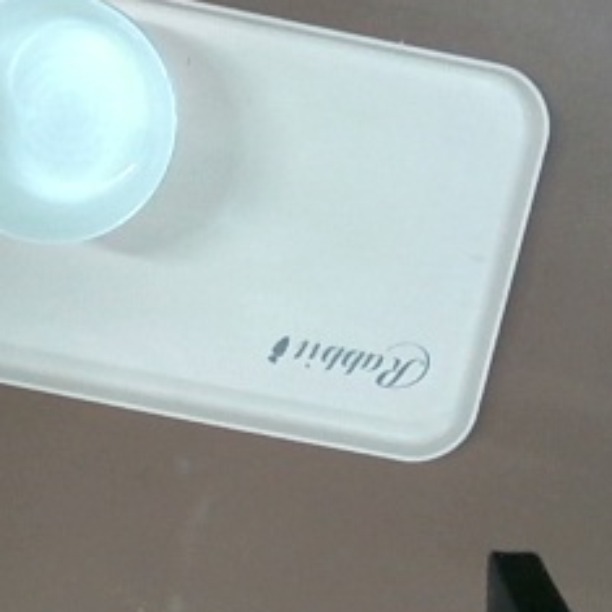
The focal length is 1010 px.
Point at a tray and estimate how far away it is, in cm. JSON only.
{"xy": [306, 287], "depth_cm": 54.4}
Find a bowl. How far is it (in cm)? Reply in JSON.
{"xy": [50, 92], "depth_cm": 51.0}
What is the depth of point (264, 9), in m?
0.52
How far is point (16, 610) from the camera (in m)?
0.58
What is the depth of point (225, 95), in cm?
52.5
